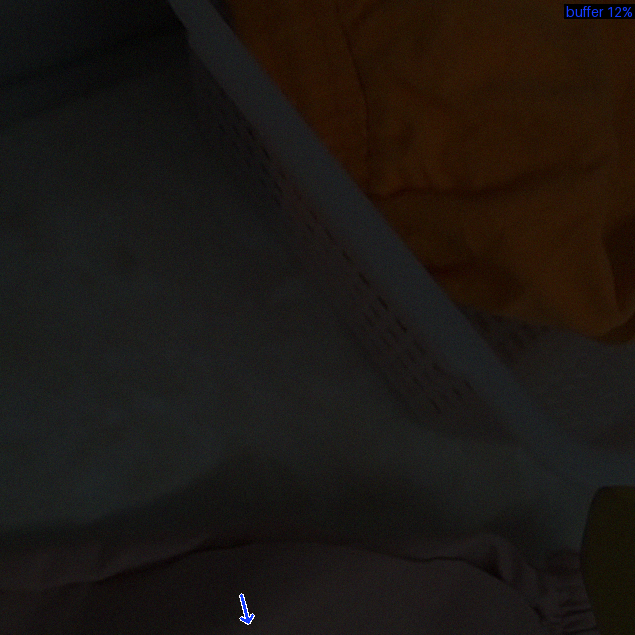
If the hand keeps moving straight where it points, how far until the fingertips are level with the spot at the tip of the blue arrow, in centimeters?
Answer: 10.2
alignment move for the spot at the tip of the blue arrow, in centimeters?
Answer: 0.3 left and 15.4 down
